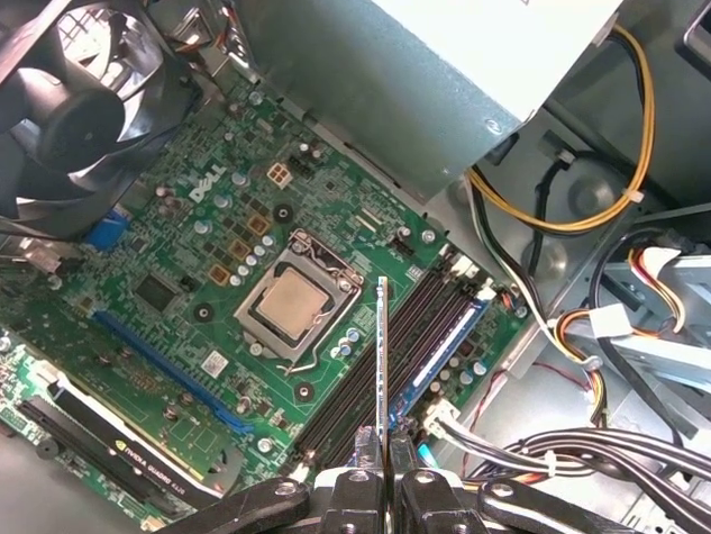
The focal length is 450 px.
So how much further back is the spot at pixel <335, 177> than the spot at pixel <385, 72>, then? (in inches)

4.2

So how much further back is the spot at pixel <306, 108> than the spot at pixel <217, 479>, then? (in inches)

2.6

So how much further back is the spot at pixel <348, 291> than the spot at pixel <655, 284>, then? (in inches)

2.0

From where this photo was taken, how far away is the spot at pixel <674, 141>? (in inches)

9.1

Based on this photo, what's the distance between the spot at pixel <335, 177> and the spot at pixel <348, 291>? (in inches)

2.7

